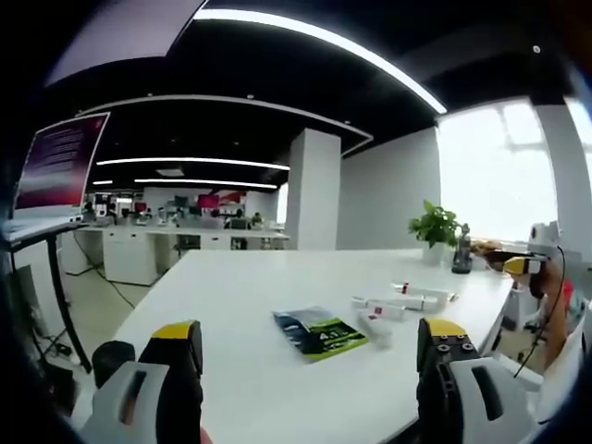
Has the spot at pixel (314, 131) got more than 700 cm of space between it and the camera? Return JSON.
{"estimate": false}

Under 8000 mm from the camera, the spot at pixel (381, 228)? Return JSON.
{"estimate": true}

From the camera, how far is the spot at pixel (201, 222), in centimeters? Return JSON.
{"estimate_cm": 382}

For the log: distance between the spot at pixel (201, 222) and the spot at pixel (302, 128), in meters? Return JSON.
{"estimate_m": 2.81}

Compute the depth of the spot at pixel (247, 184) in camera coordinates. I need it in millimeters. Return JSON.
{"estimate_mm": 5151}

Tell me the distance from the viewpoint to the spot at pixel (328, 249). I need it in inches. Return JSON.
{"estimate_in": 126}

